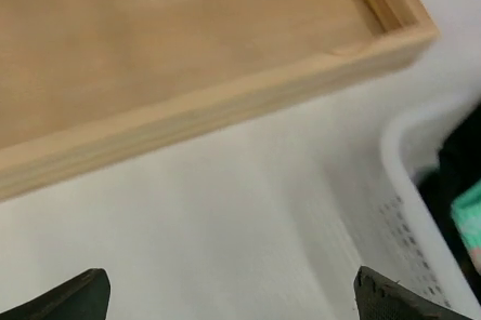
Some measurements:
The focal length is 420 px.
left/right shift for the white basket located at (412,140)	Right 13.7 centimetres.
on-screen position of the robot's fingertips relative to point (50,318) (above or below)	Above.
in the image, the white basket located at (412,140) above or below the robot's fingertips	Above.
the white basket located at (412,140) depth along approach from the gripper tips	17.0 centimetres.
